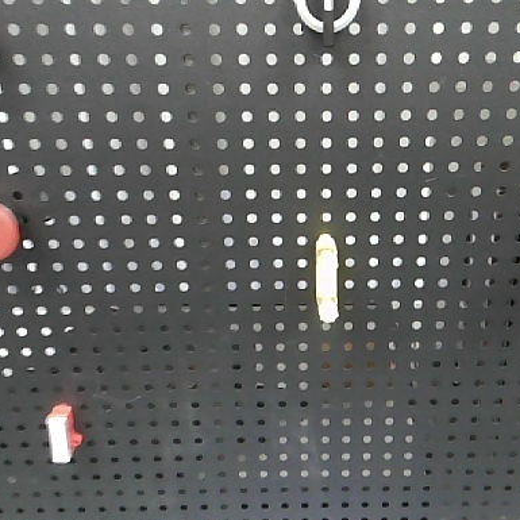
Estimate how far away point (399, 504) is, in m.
0.529
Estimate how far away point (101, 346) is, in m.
0.461
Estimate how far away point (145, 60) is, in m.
0.382
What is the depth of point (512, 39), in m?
0.383
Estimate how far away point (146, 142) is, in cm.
40.0
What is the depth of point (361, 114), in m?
0.396
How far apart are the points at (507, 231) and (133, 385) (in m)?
0.279
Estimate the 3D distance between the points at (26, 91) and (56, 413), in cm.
22.2
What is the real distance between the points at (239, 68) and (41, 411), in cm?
28.2
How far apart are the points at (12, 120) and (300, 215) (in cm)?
18.0
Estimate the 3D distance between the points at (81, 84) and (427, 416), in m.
0.319
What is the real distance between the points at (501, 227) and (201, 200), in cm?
19.3
